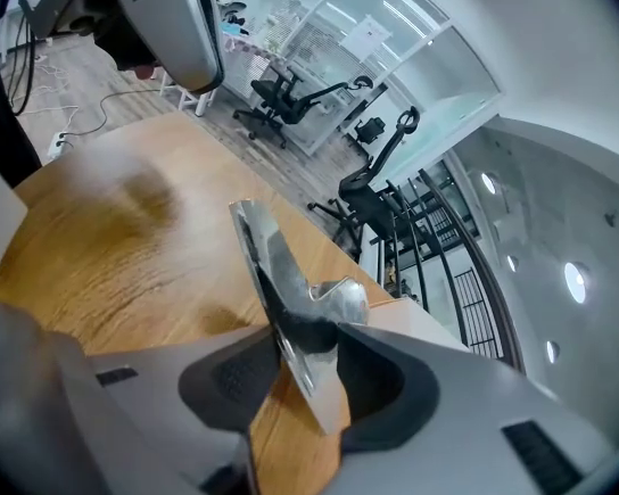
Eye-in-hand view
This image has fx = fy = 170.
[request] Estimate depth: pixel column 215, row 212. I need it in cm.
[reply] It's roughly 14.0 centimeters from the lens.
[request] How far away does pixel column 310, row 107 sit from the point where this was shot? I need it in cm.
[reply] It's roughly 138.0 centimeters from the lens.
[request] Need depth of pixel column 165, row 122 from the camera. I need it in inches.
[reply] It's about 5.4 inches away.
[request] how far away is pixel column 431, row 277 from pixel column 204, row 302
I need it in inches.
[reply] Around 308.1 inches, point to point.
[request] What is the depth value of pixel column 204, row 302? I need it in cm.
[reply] The depth is 10.7 centimeters.
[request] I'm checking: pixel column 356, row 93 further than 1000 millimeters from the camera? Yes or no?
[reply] yes
